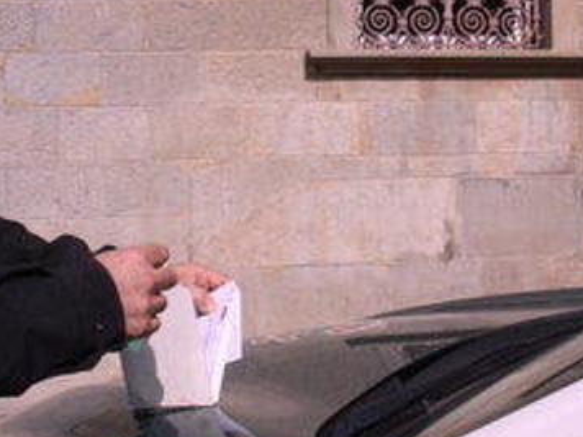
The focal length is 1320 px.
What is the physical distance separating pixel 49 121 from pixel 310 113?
1.27 m

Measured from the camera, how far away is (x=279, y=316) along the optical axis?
6.53 metres

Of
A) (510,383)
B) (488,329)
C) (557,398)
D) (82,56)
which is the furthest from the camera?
(82,56)

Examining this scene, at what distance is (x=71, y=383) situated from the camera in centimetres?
564

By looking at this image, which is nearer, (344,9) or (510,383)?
(510,383)

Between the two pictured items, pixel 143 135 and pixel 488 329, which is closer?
pixel 488 329

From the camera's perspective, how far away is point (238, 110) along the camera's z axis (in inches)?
253

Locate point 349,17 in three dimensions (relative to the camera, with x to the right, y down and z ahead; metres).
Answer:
(0.29, -0.99, 6.51)

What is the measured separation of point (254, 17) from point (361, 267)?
135 cm

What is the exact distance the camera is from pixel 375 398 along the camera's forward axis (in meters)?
2.25

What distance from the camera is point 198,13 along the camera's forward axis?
6354 mm

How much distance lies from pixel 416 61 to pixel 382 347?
13.3 feet

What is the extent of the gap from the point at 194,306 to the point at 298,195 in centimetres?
449

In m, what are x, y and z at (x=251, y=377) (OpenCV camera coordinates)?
(-0.08, 0.30, 2.53)

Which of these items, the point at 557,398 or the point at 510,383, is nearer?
the point at 557,398

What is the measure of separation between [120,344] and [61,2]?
478 centimetres

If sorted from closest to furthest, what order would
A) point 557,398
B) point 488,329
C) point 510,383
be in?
point 557,398, point 510,383, point 488,329

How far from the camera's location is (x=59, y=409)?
2463 mm

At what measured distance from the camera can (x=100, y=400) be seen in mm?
2459

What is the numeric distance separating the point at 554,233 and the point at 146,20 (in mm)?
2358

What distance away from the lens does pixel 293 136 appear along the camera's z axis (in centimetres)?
650

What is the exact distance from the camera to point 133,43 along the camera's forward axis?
247 inches

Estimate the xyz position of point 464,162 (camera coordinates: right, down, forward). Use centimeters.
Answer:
(88, -28, 674)
